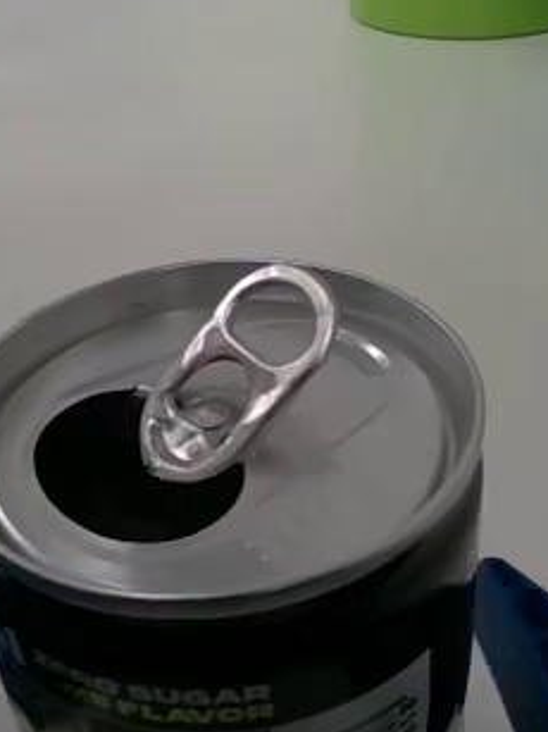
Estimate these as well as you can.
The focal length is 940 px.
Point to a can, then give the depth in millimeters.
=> (225, 633), 77 millimetres
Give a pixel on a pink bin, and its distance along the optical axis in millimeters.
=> I'd need a view that shows the pink bin, and this one doesn't.
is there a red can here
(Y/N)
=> N
